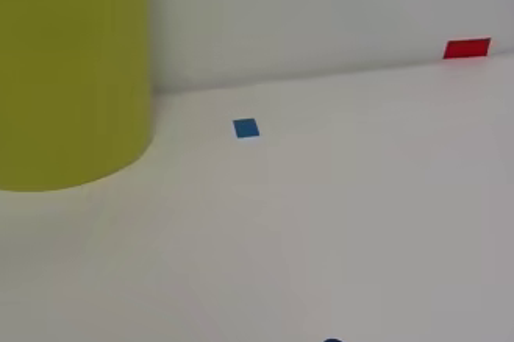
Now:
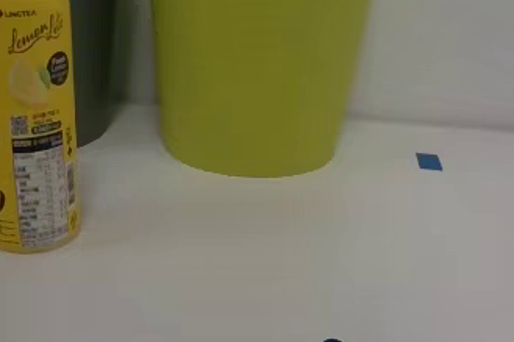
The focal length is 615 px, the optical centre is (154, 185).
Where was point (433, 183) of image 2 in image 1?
[251, 148]
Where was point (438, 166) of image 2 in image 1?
[254, 130]
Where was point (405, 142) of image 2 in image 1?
[221, 109]
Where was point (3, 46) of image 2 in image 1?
out of view
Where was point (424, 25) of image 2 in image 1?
out of view
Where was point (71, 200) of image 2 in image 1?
out of view
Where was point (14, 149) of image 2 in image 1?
out of view
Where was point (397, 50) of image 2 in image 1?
[195, 15]
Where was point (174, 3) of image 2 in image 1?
out of view
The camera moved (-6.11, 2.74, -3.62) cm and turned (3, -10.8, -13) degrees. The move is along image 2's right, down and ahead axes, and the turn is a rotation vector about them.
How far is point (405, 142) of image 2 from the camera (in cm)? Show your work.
In image 1: (221, 109)
Lens distortion: small
Corrected for the turn = (221, 109) rotated by (-3, 10.8, 13) degrees = (353, 170)
Shift in x = 353 - 405 = -52 px
Pixels from centre = 353 - 154 = 199 px
Depth = (focal length · move right - pixels from centre · move ahead) / shift = (615 · (-6.11) - 199 · (-3.62)) / (-52) = (-3757.65 - (-720.38)) / (-52) = -3037.27 / (-52) = 58.4 cm
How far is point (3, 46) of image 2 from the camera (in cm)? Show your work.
In image 1: out of view, so can't triangulate
Depth by eye ≈ 32.9 cm
